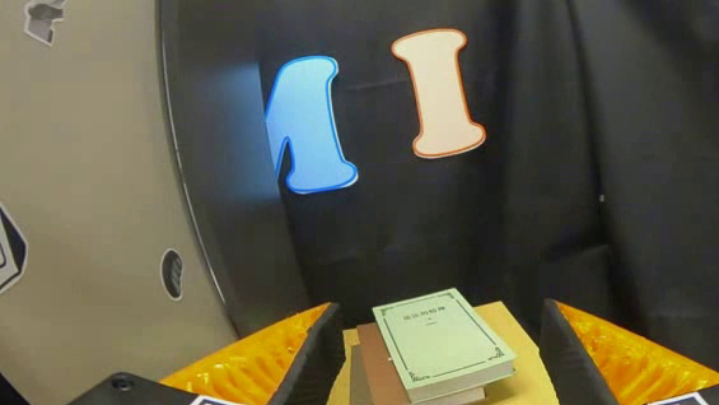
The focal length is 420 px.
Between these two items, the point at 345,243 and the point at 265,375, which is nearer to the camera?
the point at 265,375

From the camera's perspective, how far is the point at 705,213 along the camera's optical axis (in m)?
0.57

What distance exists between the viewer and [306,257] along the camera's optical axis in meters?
0.91

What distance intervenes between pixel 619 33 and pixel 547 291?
716mm

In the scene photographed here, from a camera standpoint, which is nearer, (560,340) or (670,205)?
(560,340)

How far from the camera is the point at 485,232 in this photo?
942 mm

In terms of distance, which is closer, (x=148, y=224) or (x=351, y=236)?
(x=148, y=224)

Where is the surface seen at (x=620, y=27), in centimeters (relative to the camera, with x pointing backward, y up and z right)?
(-63.1, 39.6, 52.4)

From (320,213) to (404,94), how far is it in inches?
13.49

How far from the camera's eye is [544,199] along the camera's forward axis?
2.856 feet

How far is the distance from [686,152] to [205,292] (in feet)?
2.67

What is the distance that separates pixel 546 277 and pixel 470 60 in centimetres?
62.6

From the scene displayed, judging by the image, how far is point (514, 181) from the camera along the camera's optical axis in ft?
2.89

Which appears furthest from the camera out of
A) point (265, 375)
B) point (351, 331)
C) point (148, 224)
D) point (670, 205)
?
point (351, 331)

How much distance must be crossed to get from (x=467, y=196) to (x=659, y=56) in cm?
54.8

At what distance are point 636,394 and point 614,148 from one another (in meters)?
0.82

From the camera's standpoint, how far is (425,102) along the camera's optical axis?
2.781 feet

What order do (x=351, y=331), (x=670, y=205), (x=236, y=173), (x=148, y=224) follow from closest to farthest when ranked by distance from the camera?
(x=148, y=224) < (x=236, y=173) < (x=670, y=205) < (x=351, y=331)

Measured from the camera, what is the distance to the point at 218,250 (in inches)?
15.22

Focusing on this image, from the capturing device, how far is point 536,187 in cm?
87.1

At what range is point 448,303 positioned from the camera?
2.277ft

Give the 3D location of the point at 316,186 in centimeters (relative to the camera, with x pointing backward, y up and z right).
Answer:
(-85.6, 3.6, -9.2)

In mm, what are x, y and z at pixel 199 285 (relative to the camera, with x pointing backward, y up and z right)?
(-365, -94, -155)
